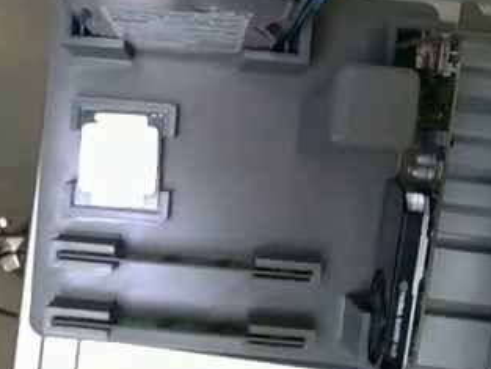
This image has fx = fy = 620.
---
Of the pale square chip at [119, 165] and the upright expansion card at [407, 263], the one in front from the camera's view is the upright expansion card.
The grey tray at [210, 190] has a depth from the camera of 34.9 cm.
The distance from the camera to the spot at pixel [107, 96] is 34.3 cm.
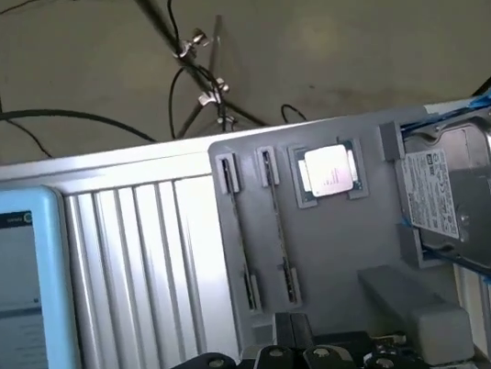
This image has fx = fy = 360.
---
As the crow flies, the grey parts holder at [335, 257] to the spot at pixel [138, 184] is 20.0 cm.
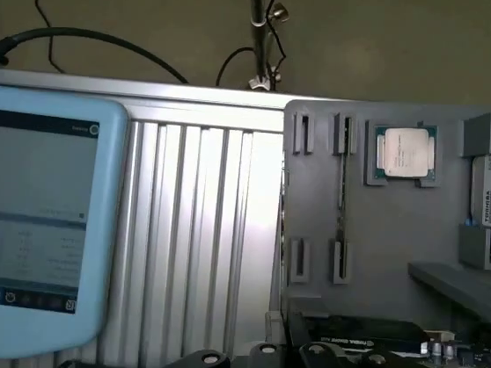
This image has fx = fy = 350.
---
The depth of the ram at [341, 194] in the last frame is 30.9 cm.
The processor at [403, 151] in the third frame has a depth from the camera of 29.5 cm.
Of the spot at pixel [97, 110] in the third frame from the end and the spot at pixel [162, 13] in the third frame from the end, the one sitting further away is the spot at pixel [97, 110] in the third frame from the end.
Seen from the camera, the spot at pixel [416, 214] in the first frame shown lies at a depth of 27.9 cm.
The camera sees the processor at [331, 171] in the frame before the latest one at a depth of 32.1 cm.
